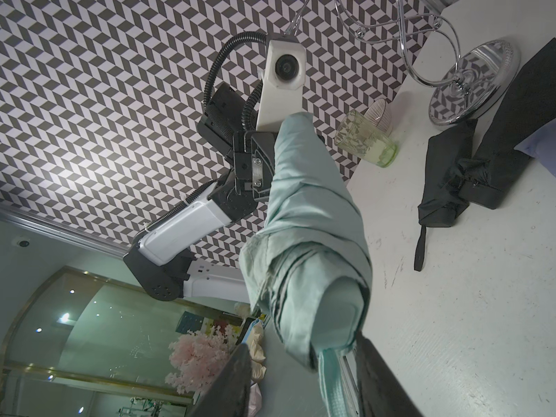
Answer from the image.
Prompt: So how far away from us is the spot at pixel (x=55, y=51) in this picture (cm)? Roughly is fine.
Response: It's roughly 57 centimetres from the lens.

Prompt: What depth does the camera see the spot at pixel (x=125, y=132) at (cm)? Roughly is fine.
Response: About 64 centimetres.

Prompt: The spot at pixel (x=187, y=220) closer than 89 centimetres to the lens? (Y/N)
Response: Y

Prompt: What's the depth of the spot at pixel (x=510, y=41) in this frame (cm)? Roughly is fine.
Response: 38 centimetres, roughly.

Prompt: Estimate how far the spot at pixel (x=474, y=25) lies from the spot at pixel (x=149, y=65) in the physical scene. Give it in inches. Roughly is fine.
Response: Estimated: 28 inches.

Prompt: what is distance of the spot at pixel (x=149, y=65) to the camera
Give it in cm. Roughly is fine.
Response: Roughly 59 centimetres from the viewpoint.

